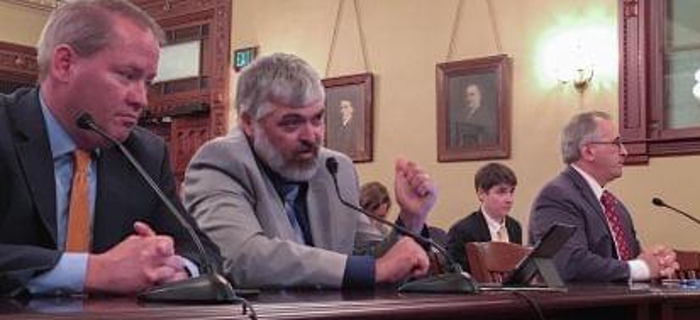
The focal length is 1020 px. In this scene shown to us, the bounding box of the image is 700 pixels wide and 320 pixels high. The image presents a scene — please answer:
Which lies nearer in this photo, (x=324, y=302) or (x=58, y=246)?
(x=324, y=302)

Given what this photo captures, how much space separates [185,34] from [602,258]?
684cm

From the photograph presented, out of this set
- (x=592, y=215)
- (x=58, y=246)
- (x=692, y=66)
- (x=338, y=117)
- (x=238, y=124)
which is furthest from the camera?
(x=338, y=117)

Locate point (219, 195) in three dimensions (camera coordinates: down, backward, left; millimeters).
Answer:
(80, -2309, 292)

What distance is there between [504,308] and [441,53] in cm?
620

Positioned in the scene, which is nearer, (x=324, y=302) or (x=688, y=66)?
(x=324, y=302)

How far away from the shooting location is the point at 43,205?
6.24 feet

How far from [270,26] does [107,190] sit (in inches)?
274

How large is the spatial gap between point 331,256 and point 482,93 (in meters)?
5.40

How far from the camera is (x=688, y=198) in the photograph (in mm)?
6395

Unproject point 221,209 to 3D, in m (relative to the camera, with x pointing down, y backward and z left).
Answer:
(0.11, -2.28, 0.29)

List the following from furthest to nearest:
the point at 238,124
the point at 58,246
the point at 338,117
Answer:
1. the point at 338,117
2. the point at 238,124
3. the point at 58,246

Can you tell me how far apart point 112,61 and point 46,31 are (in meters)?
0.16

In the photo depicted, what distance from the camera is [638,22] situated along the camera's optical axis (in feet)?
21.9

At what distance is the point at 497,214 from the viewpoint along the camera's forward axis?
5.20 m

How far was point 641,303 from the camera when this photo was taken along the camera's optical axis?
199 centimetres

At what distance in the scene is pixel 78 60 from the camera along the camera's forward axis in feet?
6.58

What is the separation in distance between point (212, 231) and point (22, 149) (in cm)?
49

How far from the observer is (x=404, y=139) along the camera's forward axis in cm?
789

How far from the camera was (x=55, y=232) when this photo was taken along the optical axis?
1.92 meters

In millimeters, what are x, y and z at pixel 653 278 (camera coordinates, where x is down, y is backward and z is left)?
(378, -3209, -966)

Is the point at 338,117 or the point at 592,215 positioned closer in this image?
the point at 592,215

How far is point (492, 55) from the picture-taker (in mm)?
7405
